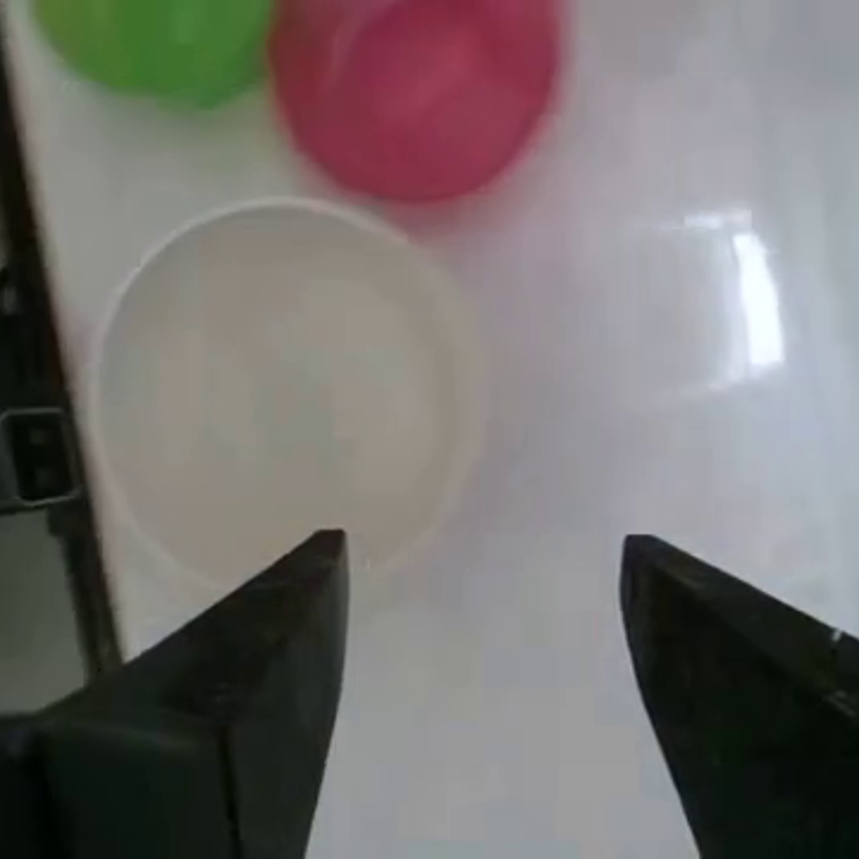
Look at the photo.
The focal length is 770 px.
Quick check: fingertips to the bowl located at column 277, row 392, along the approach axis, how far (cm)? Around 23 centimetres to go.
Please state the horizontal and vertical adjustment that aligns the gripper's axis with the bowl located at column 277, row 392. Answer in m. It's 0.07 metres left and 0.05 metres down.
